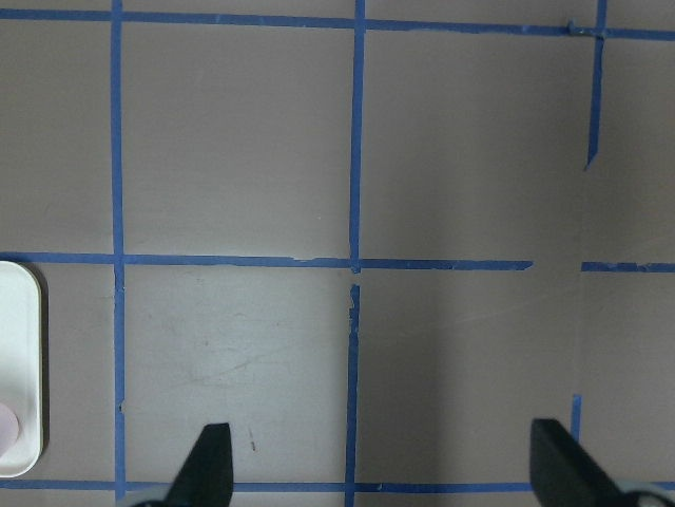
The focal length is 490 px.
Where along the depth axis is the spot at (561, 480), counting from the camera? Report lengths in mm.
Roughly 125 mm from the viewpoint.

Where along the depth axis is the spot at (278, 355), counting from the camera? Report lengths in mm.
Roughly 510 mm from the viewpoint.

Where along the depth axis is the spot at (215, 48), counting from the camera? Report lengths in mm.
Roughly 486 mm from the viewpoint.

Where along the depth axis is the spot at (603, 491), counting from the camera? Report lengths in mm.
Roughly 110 mm from the viewpoint.

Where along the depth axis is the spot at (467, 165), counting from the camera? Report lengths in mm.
Roughly 502 mm from the viewpoint.

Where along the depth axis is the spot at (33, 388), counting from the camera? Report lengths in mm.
Roughly 500 mm from the viewpoint.

